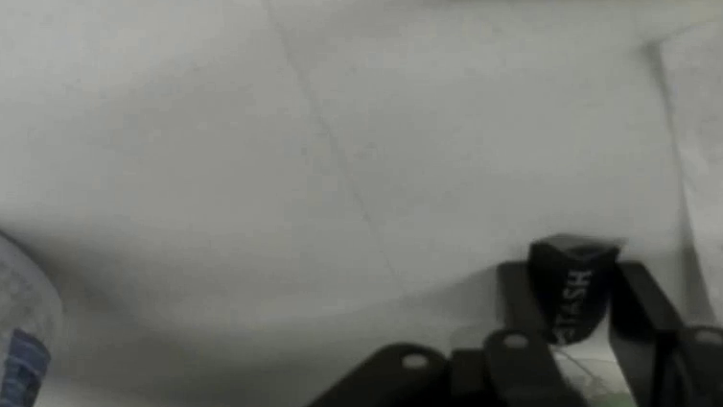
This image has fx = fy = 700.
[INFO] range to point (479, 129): 144 mm
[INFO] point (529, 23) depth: 128 mm
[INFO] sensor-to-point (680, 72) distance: 129 mm
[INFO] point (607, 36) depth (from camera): 128 mm
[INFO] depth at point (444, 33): 131 mm
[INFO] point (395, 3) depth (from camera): 128 mm
